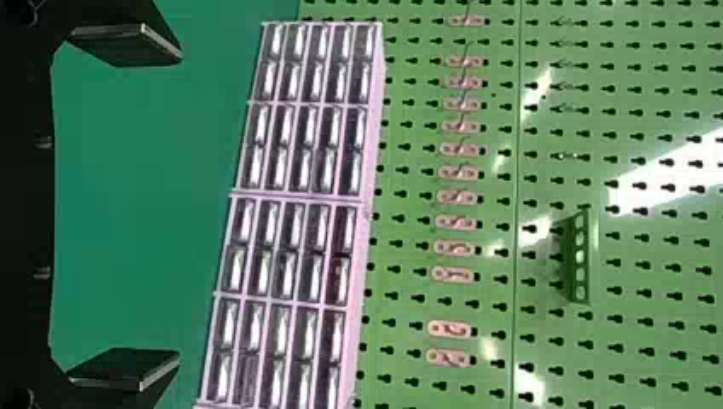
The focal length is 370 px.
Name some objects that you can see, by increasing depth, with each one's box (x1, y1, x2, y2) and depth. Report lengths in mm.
green bracket with holes: [549, 208, 592, 303]; 668 mm
green pegboard: [302, 0, 723, 409]; 722 mm

